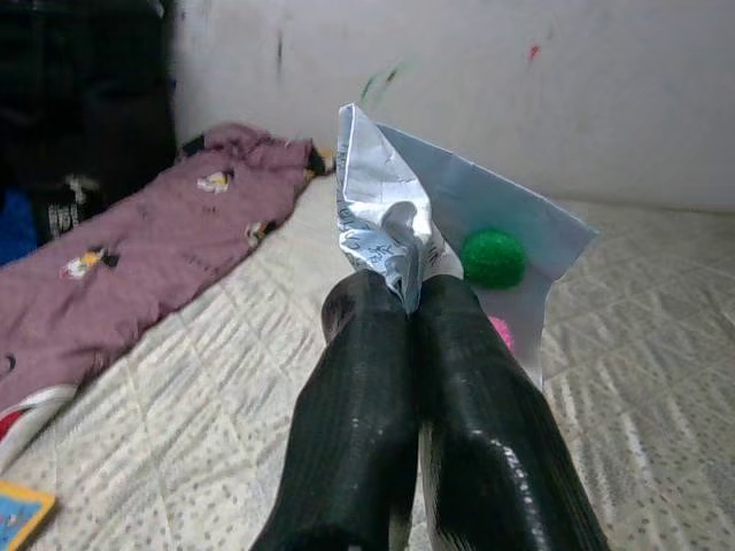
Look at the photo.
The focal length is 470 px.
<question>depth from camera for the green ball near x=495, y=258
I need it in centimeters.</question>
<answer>I'd say 13.4 cm.</answer>
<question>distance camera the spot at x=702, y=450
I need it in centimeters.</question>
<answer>Around 56.8 cm.</answer>
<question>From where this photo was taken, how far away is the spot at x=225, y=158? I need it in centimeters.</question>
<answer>Roughly 135.6 cm from the viewpoint.</answer>
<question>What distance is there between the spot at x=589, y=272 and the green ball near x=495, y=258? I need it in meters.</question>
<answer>0.908 m or so.</answer>
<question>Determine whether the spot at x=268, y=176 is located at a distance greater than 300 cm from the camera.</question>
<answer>Nope.</answer>
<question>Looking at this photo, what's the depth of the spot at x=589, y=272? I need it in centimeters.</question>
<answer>Looks like 94.3 cm.</answer>
